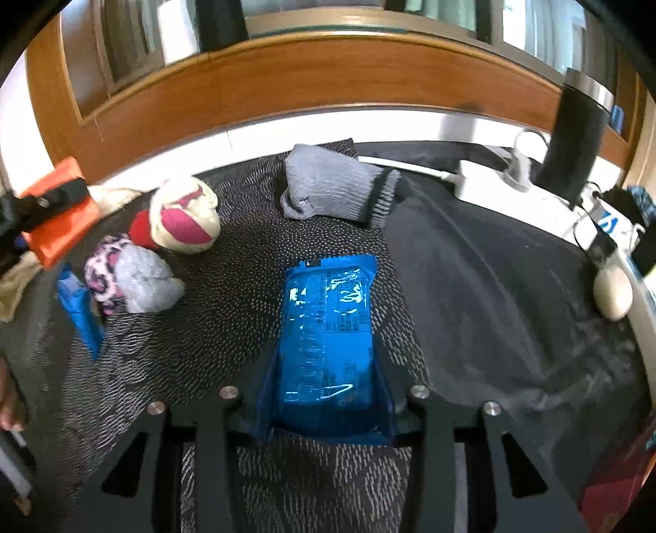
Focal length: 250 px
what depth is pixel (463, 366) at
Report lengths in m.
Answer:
I'd estimate 0.120 meters.
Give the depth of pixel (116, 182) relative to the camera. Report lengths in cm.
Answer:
Its depth is about 27.8 centimeters.
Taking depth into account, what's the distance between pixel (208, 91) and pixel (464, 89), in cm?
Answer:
About 35.9 centimeters, straight-line.
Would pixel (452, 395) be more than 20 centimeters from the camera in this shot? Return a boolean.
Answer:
false
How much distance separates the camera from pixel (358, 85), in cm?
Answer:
Approximately 25.1 centimeters.
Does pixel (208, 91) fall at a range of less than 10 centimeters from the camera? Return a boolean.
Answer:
false
